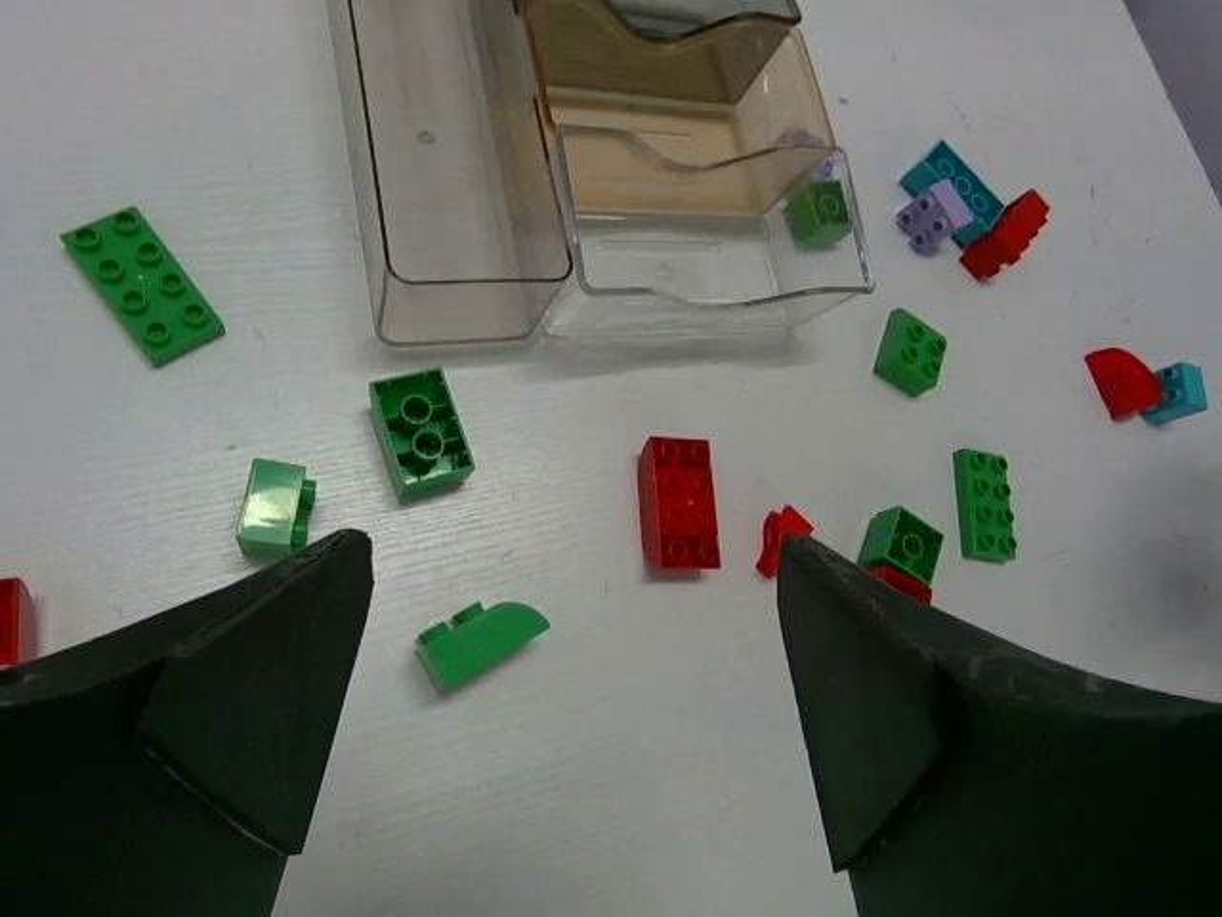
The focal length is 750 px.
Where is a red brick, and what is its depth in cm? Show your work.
Location: (678, 505)
Opposite edges: (672, 439), (683, 570)
Apparent size = √((683 − 672)² + (570 − 439)²) = 131 px
Actual size ≈ 6.2 cm
Depth = focal length × actual size ÷ apparent size = 750 × 6.2 ÷ 131 = 35.5 cm
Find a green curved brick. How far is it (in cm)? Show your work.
Location: (480, 640)
Opposite edges: (425, 669), (529, 605)
Apparent size = √((529 − 425)² + (669 − 605)²) = 122 px
Actual size ≈ 4.7 cm
Depth = focal length × actual size ÷ apparent size = 750 × 4.7 ÷ 122 = 28.9 cm
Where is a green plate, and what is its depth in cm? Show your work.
Location: (142, 285)
Opposite edges: (95, 221), (193, 351)
Apparent size = √((193 − 95)² + (351 − 221)²) = 163 px
Actual size ≈ 6.6 cm
Depth = focal length × actual size ÷ apparent size = 750 × 6.6 ÷ 163 = 30.4 cm
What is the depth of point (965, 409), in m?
0.463
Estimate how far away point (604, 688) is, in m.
0.335
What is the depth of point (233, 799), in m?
0.095
